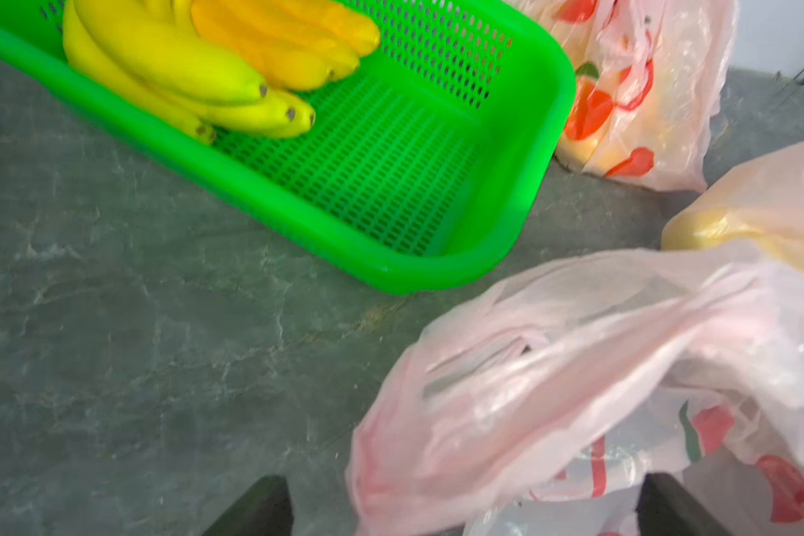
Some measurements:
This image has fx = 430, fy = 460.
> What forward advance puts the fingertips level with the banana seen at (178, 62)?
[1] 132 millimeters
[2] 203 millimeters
2
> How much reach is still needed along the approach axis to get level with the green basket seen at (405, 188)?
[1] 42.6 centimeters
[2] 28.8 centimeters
2
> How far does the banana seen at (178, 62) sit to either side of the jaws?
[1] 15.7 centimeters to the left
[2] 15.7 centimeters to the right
1
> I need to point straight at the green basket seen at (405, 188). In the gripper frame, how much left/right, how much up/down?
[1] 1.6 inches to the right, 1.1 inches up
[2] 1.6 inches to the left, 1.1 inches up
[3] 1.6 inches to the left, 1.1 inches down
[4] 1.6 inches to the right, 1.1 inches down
3
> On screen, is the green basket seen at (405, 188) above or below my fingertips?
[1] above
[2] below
1
